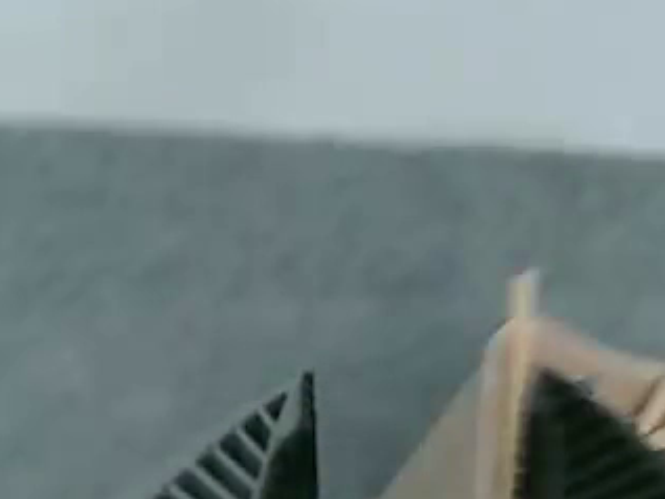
Compute the depth of the spot at pixel (657, 281) in camera coordinates. Maybe 20.9 inches.
Tell me the distance from the viewpoint to the spot at pixel (288, 116). It's roughly 20.5 inches from the lens.
how far away is the spot at pixel (370, 359) from the spot at pixel (189, 256) The distance is about 3.9 inches.
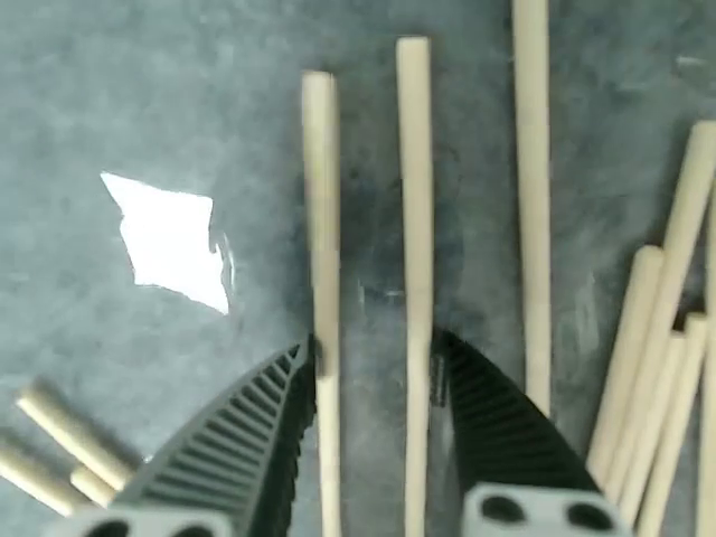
Compute the depth of the spot at pixel (672, 413) in camera coordinates. Maybe 5.1 inches.
Tell me the distance from the viewpoint to the spot at pixel (369, 158). It's roughly 4.0 inches from the lens.
how far away is the spot at pixel (534, 71) from the spot at pixel (488, 432) The distance is about 2.6 inches.
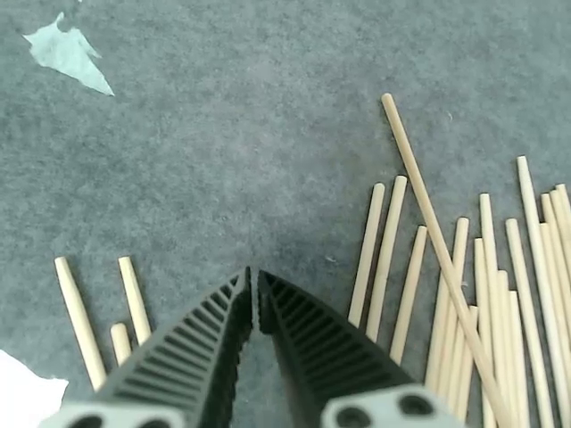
Compute the depth of the spot at pixel (425, 146) in camera coordinates. Maybe 8.6 inches.
Tell me the distance from the viewpoint to the spot at pixel (234, 131). It's roughly 7.6 inches from the lens.
how far away is the spot at pixel (263, 213) from the spot at pixel (148, 282) The distance is about 2.3 inches.
